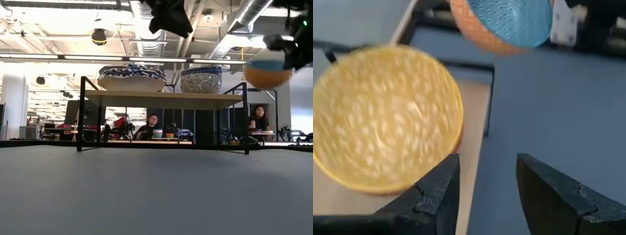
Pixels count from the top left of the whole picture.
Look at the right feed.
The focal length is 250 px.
Query: lateral offset of the yellow bowl at (383, 117) from the gripper fingers (inches)?
Result: Left: 3.3 inches.
Query: How much approach distance remains between the fingertips and the yellow bowl at (383, 117) (inches)?
Result: 4.6 inches.
